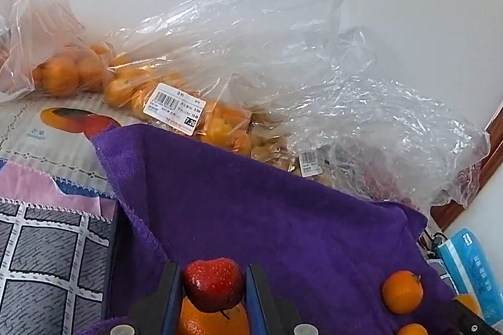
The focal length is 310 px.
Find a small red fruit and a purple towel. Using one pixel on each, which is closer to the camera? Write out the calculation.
Small red fruit: at (213, 284), depth ≈ 11.1 cm
Purple towel: at (326, 247), depth ≈ 27.2 cm
Compare the depths: 11.1 < 27.2
Answer: small red fruit
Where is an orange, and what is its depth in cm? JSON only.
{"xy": [402, 293], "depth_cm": 23.7}
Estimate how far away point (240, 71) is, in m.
0.308
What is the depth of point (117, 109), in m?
0.303
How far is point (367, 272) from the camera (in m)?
0.275
